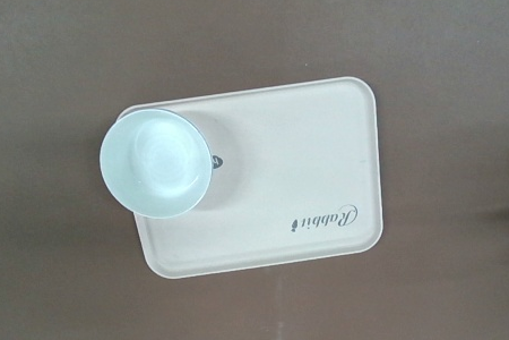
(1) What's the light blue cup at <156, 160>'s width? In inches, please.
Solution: 4.7 inches
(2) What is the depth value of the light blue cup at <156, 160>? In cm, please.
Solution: 51.0 centimetres
